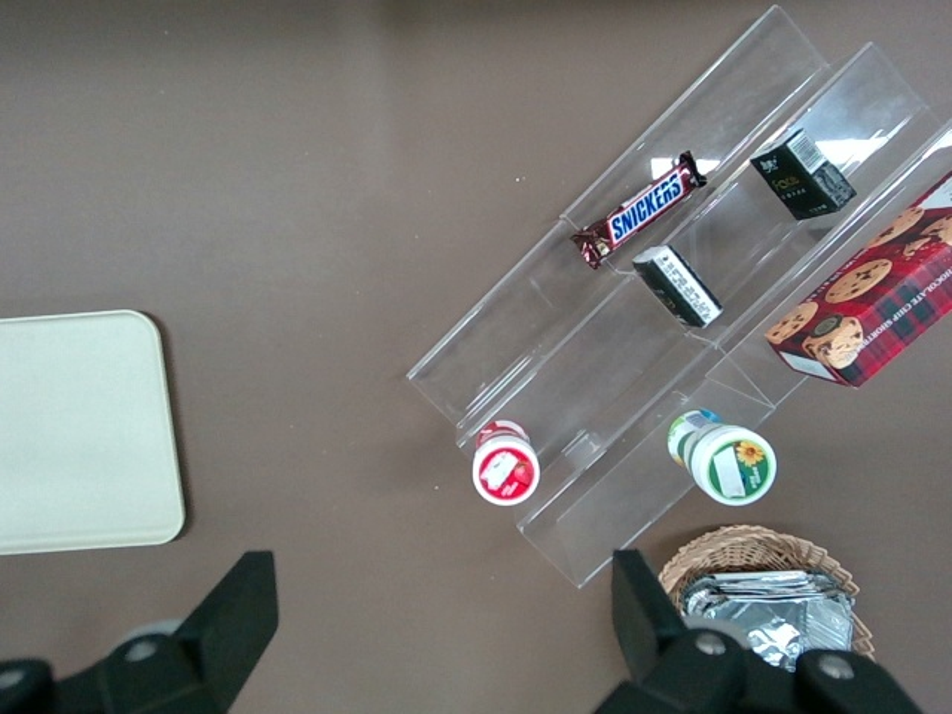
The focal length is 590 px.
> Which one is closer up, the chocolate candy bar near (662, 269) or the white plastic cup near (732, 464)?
It's the white plastic cup.
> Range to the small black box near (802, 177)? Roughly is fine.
Roughly 46cm from the viewpoint.
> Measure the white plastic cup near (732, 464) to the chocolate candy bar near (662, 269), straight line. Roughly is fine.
Around 16cm, point to point.
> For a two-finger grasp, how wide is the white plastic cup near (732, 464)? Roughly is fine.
Roughly 5cm.
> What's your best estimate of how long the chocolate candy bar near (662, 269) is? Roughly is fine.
Roughly 7cm at its longest.
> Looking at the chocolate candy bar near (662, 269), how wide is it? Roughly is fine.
4cm
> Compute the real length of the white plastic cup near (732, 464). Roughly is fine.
8cm end to end.
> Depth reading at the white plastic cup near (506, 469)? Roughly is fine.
It's about 43cm away.
